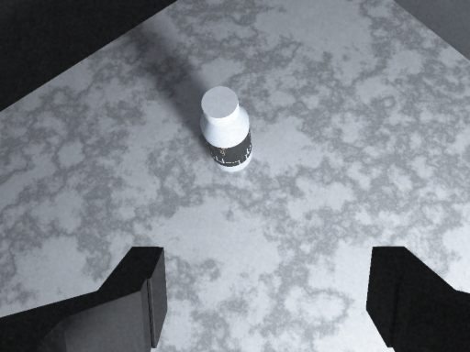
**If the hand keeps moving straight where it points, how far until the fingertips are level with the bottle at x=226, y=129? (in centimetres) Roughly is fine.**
About 20 cm.

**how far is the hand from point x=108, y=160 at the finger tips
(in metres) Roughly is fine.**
About 0.33 m.

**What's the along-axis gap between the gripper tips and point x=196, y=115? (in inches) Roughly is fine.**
About 12 in.

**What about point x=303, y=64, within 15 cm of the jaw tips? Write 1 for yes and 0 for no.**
0

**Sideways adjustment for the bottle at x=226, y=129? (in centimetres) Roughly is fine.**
2 cm left.

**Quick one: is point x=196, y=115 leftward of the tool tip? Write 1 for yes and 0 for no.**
1

